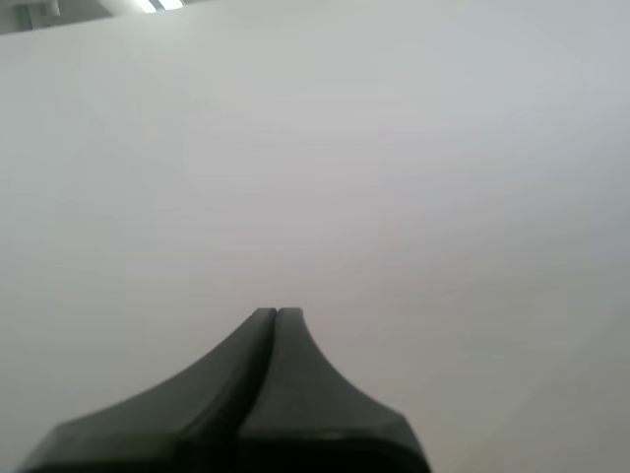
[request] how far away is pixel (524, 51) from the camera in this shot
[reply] 0.423 meters.
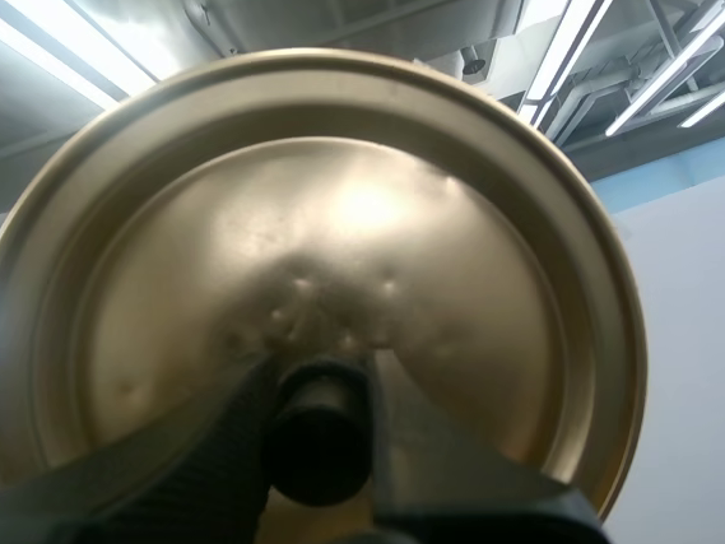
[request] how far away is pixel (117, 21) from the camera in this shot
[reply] 1.802 meters.
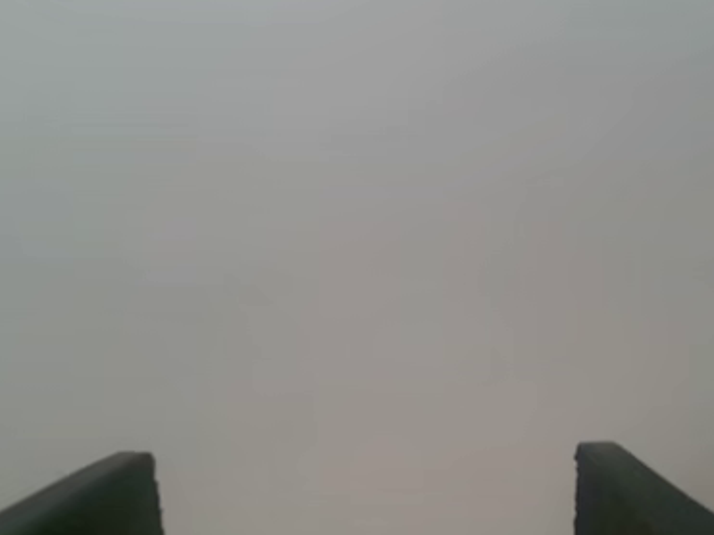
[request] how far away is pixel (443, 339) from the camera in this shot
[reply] 0.385 meters.
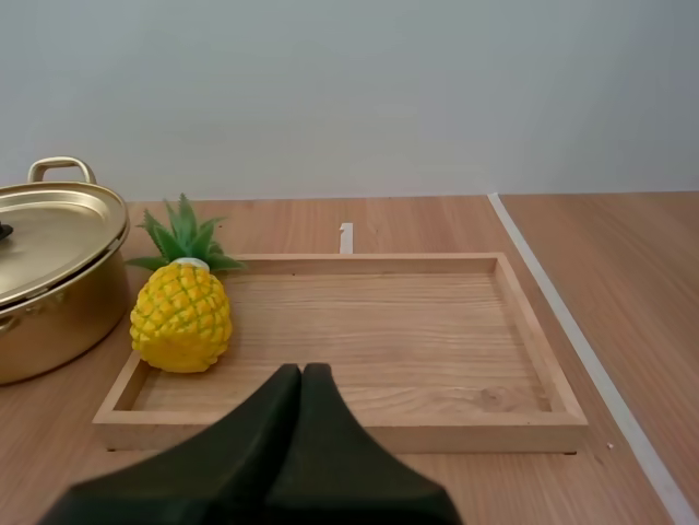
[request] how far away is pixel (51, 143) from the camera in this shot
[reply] 0.449 meters.
